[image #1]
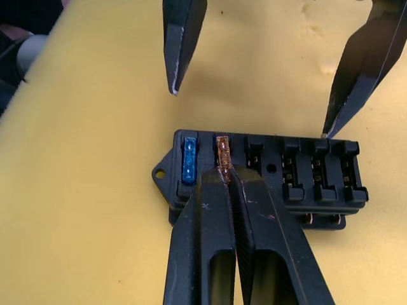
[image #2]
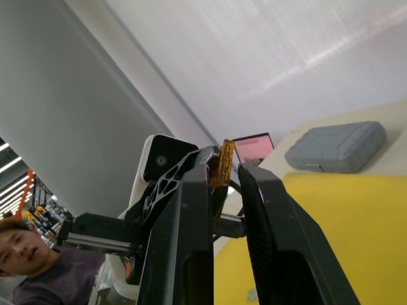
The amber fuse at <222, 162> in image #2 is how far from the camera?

11 centimeters.

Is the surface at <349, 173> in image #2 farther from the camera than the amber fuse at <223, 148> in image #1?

Yes.

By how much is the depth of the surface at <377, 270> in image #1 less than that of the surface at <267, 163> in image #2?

68 centimeters.

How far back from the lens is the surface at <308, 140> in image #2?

68 centimeters.

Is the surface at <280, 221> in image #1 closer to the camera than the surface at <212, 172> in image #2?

Yes.

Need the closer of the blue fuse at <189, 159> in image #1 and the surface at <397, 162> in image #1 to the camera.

The blue fuse at <189, 159> in image #1.

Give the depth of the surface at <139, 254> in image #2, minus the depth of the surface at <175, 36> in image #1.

3 centimeters.

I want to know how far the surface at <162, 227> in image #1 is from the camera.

13 centimeters.

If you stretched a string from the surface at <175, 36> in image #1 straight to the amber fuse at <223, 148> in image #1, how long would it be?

5 centimeters.

